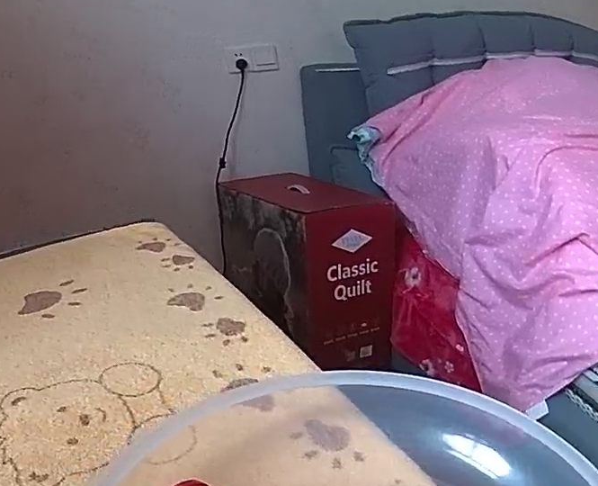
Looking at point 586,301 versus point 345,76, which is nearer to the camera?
point 586,301

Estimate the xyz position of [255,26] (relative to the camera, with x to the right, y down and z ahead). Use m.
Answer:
(-0.092, -0.716, 1.731)

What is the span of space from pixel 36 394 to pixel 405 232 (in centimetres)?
129.7

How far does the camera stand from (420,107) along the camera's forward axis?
64.02 inches

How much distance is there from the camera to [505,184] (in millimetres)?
1114

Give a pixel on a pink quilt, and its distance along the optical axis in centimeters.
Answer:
(558, 206), 99.9 centimeters

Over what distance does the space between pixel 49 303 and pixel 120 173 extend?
131.4cm

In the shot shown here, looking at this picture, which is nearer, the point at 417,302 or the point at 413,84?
the point at 417,302

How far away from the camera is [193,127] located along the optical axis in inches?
67.72

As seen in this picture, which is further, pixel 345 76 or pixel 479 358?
pixel 345 76

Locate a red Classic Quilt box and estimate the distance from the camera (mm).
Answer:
[316, 269], 1364 mm

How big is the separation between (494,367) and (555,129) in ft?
1.773

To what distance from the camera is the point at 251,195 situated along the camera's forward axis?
153.1cm

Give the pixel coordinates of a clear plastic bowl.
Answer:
[352,382]

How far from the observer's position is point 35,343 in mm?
349

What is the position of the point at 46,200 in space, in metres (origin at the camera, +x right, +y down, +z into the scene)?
(-0.748, -0.161, 1.579)

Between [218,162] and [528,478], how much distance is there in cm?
163.3

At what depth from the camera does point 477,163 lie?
1.212 meters

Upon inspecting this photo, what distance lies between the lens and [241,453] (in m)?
0.250

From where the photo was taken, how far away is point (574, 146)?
107.7 cm
